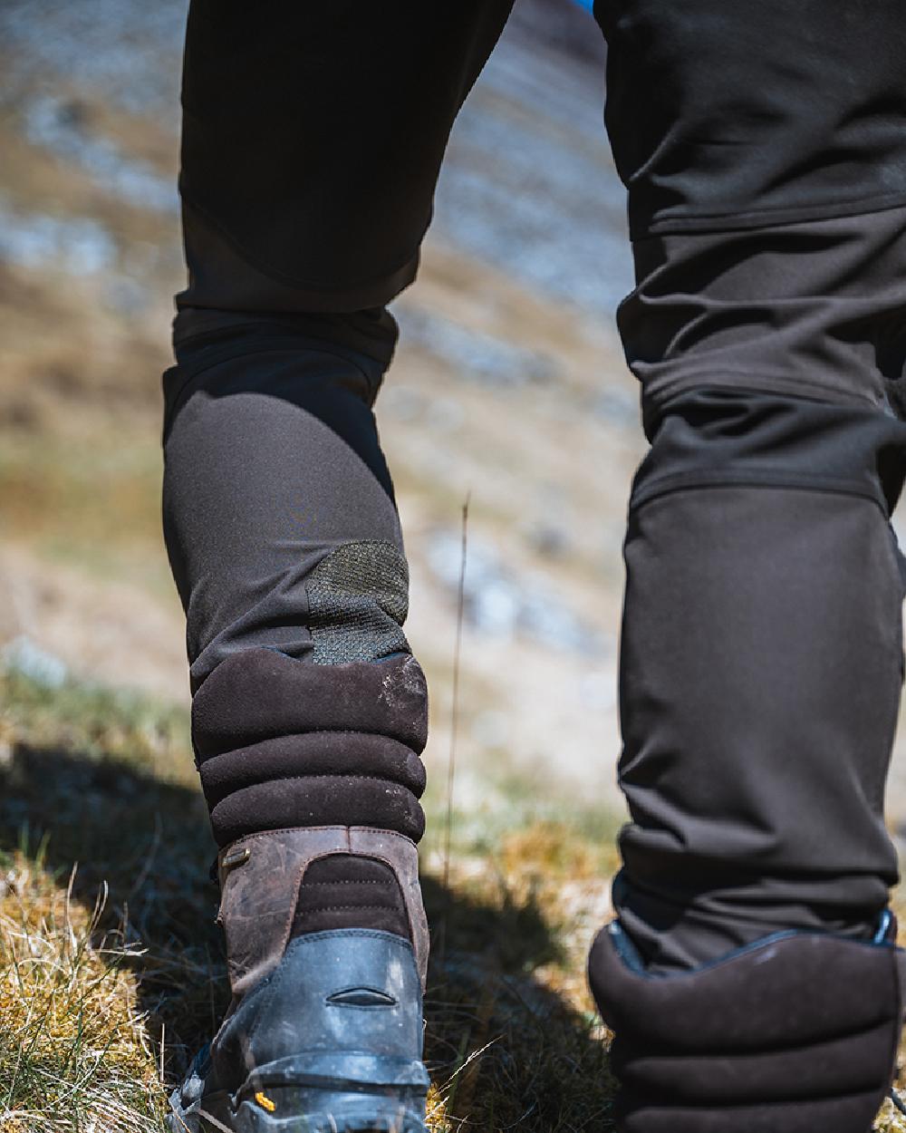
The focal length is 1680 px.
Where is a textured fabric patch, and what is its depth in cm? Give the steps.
Position in the image: (358, 603)
Endpoints: (341, 664), (375, 542)
Apparent size = √((375 - 341)² + (664 - 542)²) = 127 px
True size ≈ 7.3 cm
Depth = focal length × true size / apparent size = 1680 × 7.3 / 127 = 96.6 cm
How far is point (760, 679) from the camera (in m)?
0.781
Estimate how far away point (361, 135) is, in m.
0.991
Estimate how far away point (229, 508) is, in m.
0.971
